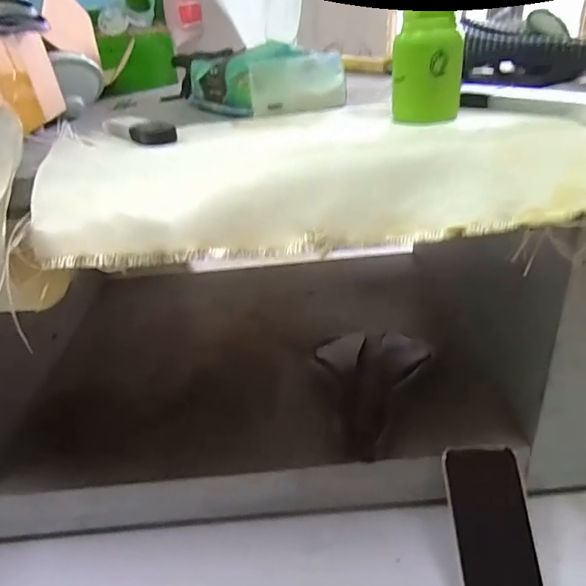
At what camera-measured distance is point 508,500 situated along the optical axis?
1.587 feet

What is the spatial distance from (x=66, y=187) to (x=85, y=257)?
0.056m

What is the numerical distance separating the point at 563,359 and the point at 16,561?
2.022ft

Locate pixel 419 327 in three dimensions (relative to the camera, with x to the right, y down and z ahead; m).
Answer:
(0.185, 0.050, 0.709)

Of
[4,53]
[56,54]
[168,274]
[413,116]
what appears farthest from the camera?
[168,274]

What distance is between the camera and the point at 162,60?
0.761 meters

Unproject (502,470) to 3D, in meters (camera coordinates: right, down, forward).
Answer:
(0.213, 0.180, 0.492)

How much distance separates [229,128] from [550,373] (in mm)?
375

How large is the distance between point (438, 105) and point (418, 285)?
497mm

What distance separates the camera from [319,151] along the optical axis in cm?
33.3

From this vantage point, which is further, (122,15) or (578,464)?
(122,15)

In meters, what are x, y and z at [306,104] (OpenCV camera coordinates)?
(0.012, -0.171, 0.440)

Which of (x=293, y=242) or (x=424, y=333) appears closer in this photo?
(x=293, y=242)

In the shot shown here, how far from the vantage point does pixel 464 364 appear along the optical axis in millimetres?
617

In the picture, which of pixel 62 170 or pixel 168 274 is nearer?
pixel 62 170

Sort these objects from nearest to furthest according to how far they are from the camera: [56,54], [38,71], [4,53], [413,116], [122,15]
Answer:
1. [413,116]
2. [4,53]
3. [38,71]
4. [56,54]
5. [122,15]

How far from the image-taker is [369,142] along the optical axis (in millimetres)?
337

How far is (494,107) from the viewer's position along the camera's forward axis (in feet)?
1.234

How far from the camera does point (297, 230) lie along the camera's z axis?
0.319 meters

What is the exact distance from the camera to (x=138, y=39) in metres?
0.724

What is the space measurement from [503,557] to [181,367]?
0.454m

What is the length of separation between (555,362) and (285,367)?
33.0cm

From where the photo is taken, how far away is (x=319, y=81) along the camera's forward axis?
44.0 cm
